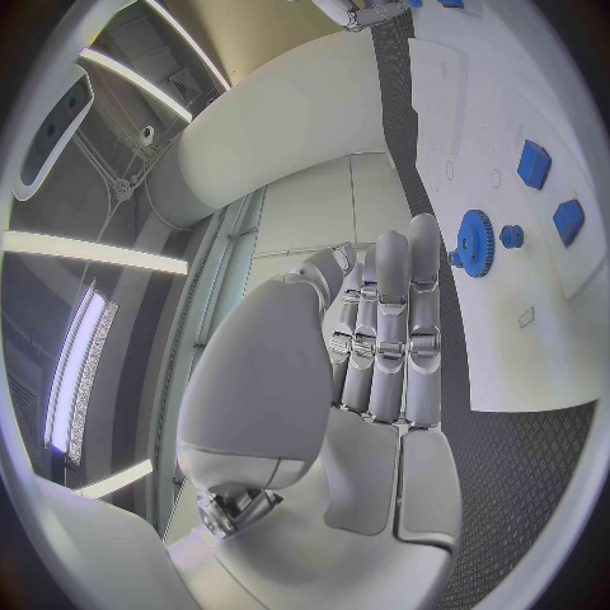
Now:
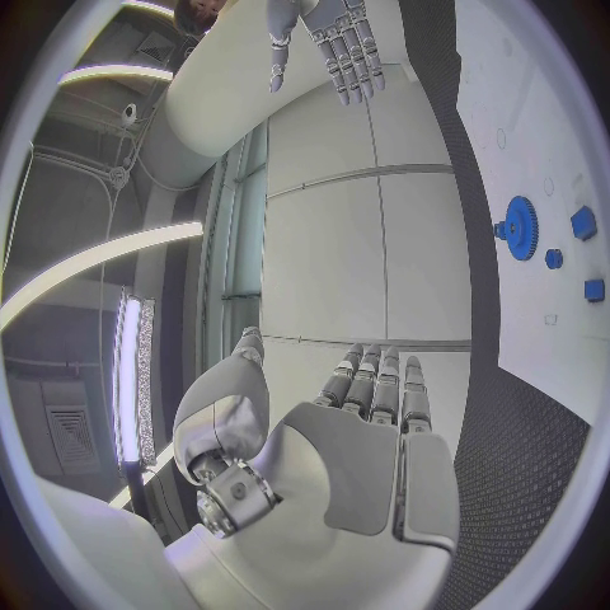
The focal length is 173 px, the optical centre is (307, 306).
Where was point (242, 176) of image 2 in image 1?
[235, 233]
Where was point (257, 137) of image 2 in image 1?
[254, 203]
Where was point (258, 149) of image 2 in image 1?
[253, 212]
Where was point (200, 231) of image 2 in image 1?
[186, 272]
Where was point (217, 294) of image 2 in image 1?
[190, 339]
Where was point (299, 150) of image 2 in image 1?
[288, 219]
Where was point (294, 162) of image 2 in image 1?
[282, 229]
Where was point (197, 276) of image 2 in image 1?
[174, 314]
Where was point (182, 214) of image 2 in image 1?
[172, 250]
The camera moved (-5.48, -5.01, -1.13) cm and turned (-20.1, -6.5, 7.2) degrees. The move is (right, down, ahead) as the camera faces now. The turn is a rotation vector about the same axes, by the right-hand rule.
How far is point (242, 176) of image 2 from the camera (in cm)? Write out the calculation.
Match in image 1: (235, 233)
Lens distortion: too large to triangulate
Estimated depth ≈ 179.0 cm
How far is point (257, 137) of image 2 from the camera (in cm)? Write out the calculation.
Match in image 1: (254, 203)
Lens distortion: too large to triangulate
Estimated depth ≈ 171.7 cm
